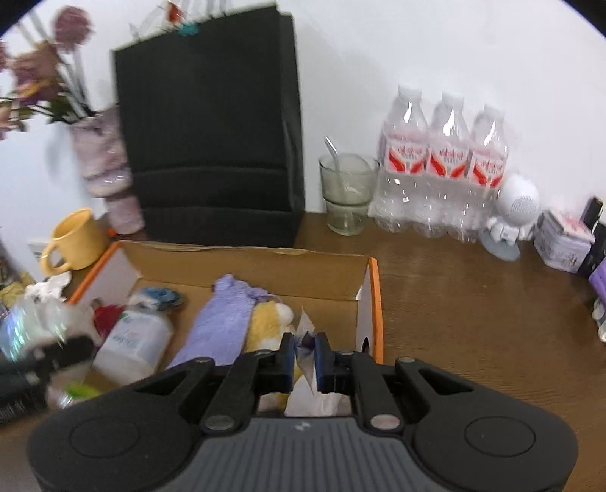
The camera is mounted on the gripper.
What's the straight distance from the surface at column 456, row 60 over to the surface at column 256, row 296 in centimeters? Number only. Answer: 42.2
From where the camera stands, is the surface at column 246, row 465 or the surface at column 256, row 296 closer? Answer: surface at column 246, row 465
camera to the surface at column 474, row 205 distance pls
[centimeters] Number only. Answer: 37.5
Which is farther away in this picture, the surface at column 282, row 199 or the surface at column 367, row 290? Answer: surface at column 282, row 199
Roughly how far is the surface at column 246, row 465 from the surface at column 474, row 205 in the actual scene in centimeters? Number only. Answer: 45.6
